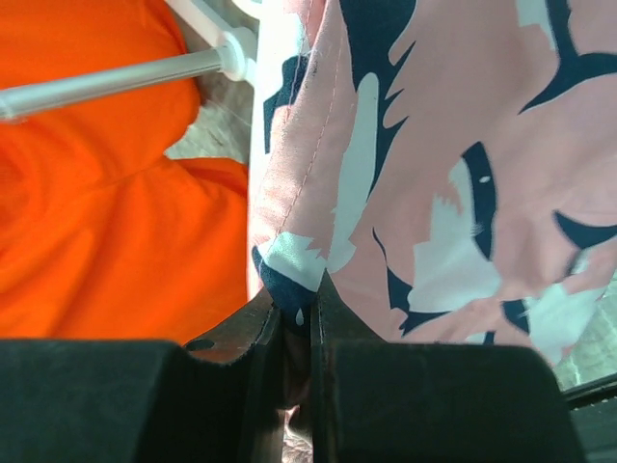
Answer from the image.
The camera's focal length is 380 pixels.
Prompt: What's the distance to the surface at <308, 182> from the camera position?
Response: about 10.2 cm

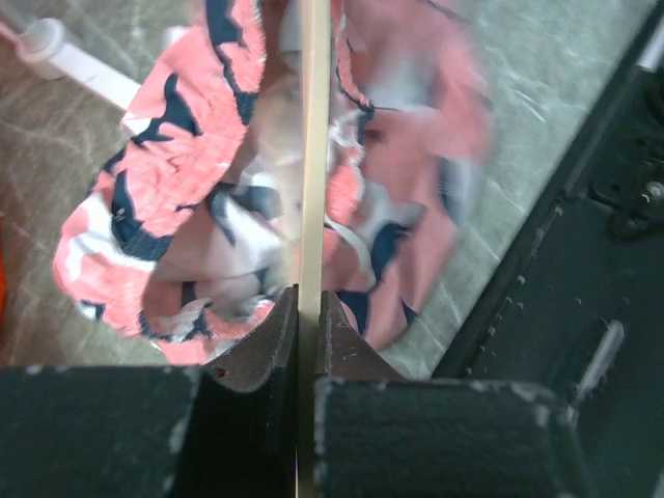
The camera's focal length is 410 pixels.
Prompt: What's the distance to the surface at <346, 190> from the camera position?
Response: about 23.7 cm

